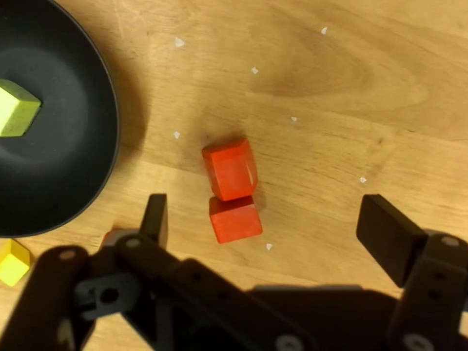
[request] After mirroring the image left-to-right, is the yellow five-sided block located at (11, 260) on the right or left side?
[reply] Right.
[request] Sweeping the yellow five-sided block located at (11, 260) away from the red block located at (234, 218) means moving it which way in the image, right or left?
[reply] Left.
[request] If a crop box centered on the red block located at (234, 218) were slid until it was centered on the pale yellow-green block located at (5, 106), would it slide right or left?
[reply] Left.
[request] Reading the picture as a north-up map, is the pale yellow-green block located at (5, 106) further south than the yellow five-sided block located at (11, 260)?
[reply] No.
